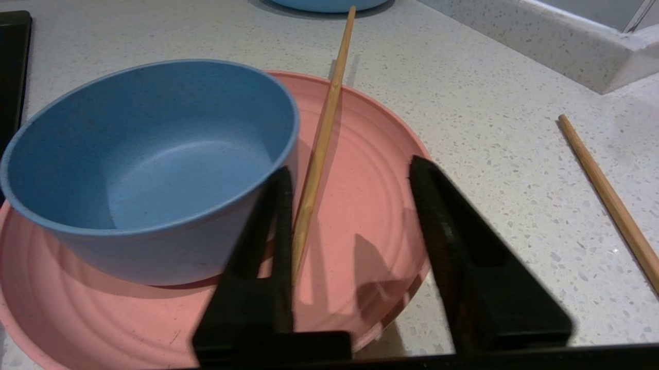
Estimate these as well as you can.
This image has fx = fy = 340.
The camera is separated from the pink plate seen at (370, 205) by 17.5 centimetres.
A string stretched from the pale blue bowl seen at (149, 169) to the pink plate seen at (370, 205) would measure 12.3 centimetres.
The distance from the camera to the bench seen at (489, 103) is 26.8 centimetres.
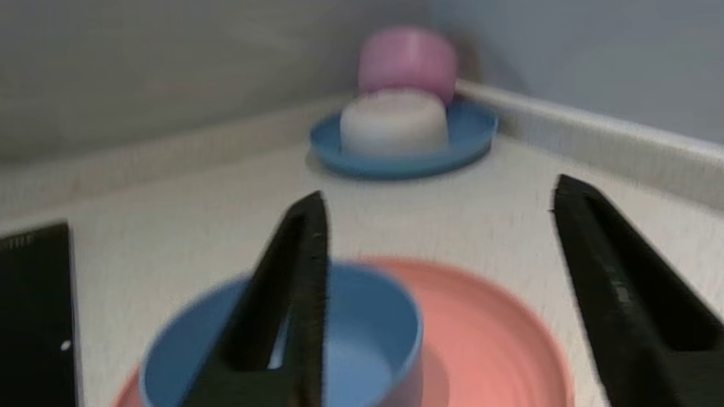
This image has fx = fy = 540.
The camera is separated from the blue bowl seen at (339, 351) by 26.9 centimetres.
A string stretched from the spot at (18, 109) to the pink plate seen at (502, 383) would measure 50.6 centimetres.
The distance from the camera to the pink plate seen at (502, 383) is 23.4 centimetres.
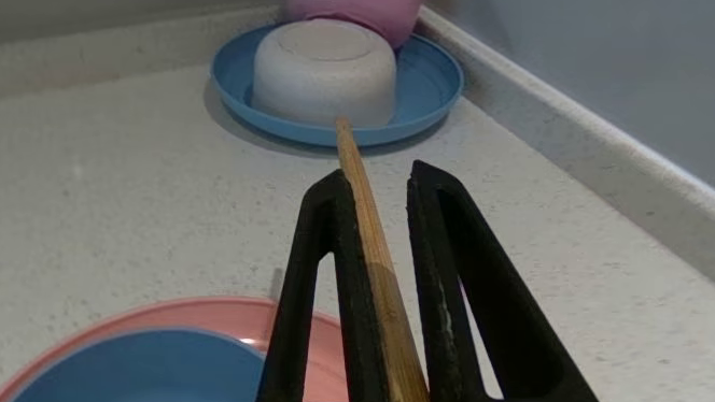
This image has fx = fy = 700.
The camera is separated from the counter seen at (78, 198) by 44.1 centimetres.
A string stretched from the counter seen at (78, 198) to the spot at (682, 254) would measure 37.8 centimetres.
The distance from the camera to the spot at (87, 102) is 54.1 centimetres.
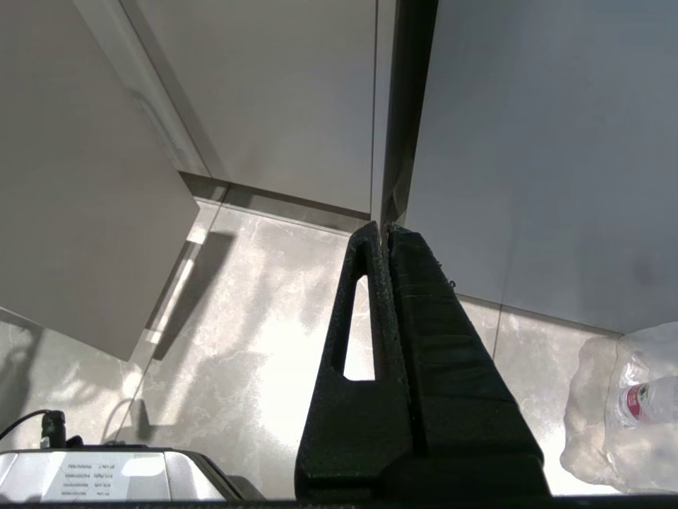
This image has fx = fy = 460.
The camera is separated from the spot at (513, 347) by 85.9 centimetres.
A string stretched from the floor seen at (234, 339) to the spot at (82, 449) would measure 34.5 centimetres.
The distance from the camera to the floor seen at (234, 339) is 87.8 centimetres.
